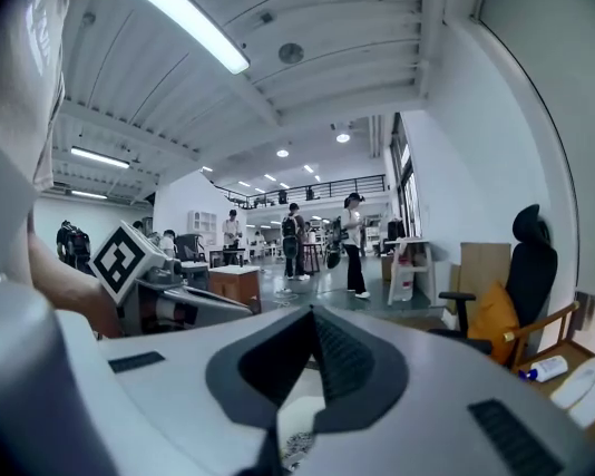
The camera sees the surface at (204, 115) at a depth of 2.0 metres.
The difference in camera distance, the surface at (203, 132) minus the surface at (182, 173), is -0.8 metres.
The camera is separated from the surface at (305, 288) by 2.8 metres.
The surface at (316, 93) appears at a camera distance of 1.7 metres.
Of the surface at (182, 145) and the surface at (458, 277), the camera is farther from the surface at (182, 145).
